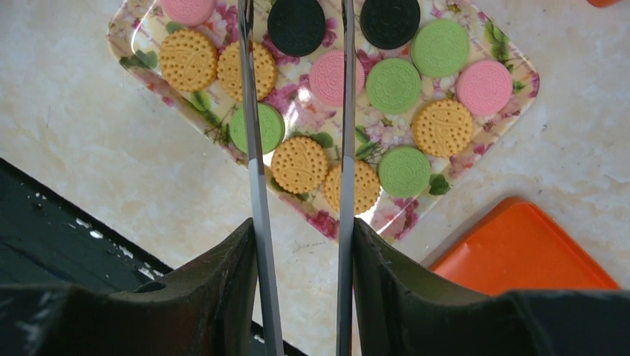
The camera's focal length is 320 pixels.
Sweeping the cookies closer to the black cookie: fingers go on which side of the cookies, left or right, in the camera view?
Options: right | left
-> right
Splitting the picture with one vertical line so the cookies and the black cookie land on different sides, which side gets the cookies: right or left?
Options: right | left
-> right
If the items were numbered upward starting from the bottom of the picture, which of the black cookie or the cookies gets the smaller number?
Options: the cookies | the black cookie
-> the cookies
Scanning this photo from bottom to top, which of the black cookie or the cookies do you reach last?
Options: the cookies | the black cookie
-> the black cookie
